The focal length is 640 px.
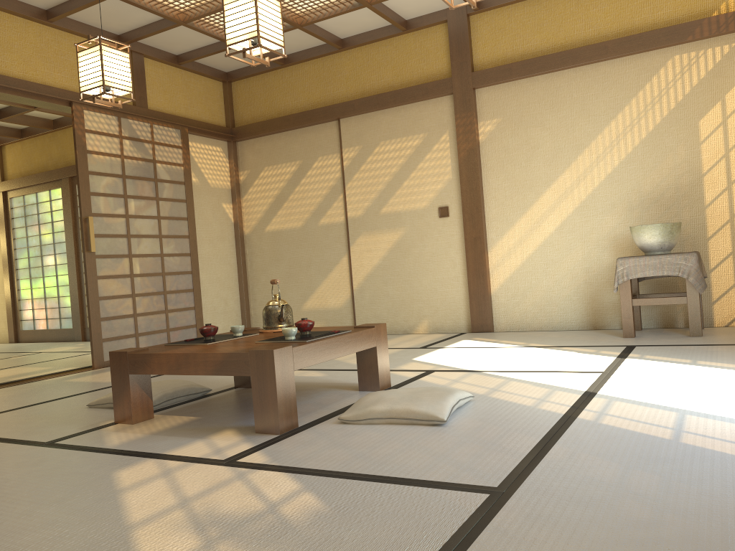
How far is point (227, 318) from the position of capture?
7.00 meters

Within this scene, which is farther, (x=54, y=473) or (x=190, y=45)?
(x=190, y=45)

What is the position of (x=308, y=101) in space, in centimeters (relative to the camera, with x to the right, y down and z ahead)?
(-62, -183, 671)

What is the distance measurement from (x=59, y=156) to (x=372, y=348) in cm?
711

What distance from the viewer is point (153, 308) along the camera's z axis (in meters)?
5.97

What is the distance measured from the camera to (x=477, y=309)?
5827 mm

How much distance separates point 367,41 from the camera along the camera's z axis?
6.26 meters

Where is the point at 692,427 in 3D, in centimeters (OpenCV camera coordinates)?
(114, 54, 224)

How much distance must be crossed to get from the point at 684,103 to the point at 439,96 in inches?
82.0

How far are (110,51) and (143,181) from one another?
7.41 ft

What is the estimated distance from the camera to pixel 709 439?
2089 millimetres

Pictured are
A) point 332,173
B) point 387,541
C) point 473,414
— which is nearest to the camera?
point 387,541

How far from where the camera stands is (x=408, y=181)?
620 centimetres

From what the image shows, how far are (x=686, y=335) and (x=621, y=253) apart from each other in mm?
956

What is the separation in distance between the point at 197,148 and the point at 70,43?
1.61 m

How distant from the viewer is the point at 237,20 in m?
3.26

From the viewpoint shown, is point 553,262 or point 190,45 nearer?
point 553,262

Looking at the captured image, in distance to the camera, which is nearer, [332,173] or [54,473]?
[54,473]

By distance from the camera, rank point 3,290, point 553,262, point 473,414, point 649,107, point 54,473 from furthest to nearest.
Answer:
point 3,290 → point 553,262 → point 649,107 → point 473,414 → point 54,473

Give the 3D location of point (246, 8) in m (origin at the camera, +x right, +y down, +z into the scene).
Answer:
(-0.61, -1.36, 3.23)

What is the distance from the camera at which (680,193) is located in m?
5.04

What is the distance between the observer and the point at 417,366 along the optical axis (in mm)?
4093

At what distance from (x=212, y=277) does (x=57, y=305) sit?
3.43 metres
